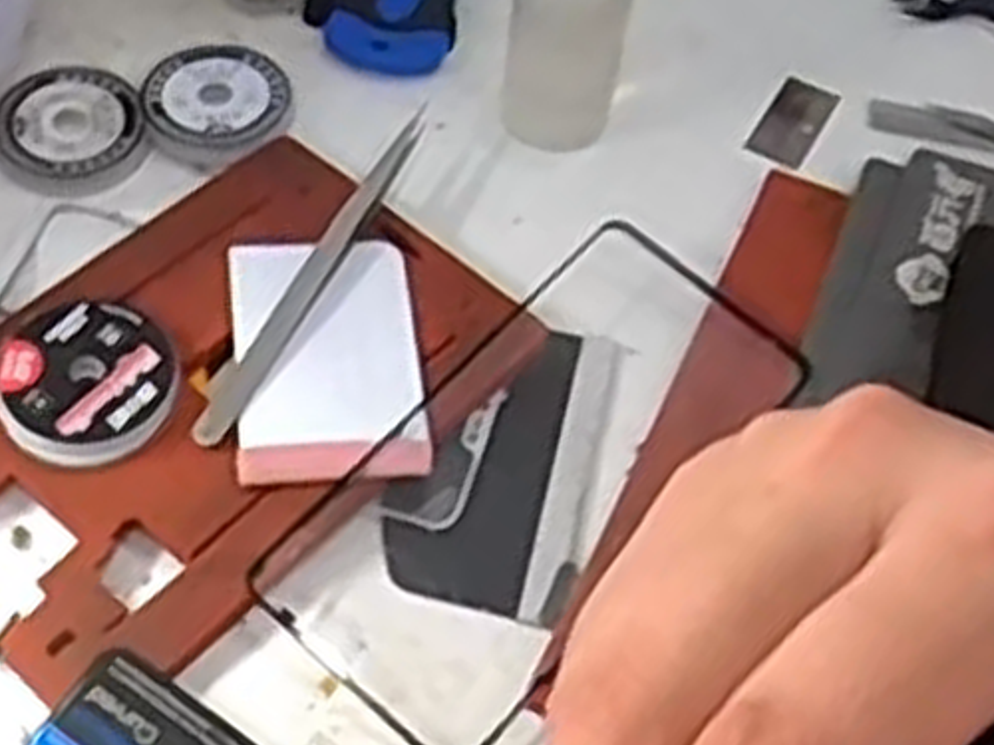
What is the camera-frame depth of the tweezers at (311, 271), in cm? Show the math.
Edges: (420, 116), (196, 444)
Real size parallel to the image plane ≈ 11.4 cm
Size in the image = sqrt((420 - 196)^2 + (444 - 116)^2) = 397 px
Focal length ≈ 1580 px
Distance from the camera = focal length * real size / size in the image = 1580 * 11.4 / 397 = 45.4 cm
